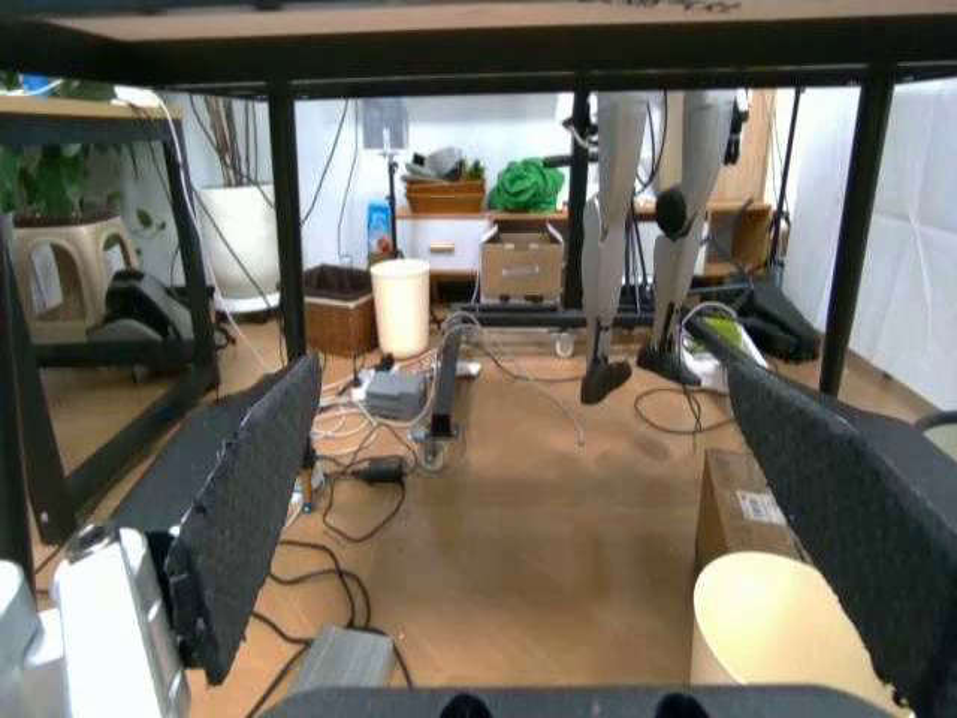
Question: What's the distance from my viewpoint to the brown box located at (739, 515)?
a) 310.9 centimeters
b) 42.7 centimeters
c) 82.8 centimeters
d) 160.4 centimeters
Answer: c)

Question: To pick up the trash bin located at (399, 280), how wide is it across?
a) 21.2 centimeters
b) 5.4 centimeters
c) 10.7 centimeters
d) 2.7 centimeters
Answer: a)

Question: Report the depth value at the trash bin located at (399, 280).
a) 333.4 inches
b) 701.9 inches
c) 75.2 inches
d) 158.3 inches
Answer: c)

